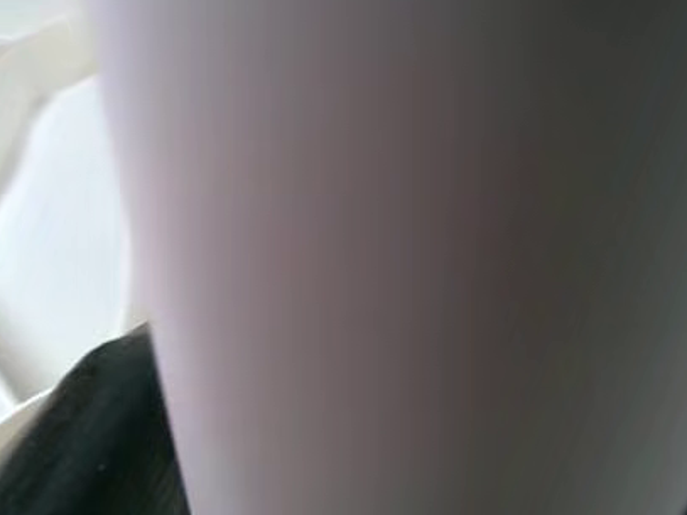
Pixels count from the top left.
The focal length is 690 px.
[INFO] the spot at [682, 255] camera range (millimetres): 47
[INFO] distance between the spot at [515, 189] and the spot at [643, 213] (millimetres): 9
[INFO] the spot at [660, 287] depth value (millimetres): 48
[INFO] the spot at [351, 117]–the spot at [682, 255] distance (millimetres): 26
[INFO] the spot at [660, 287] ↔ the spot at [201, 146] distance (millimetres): 34
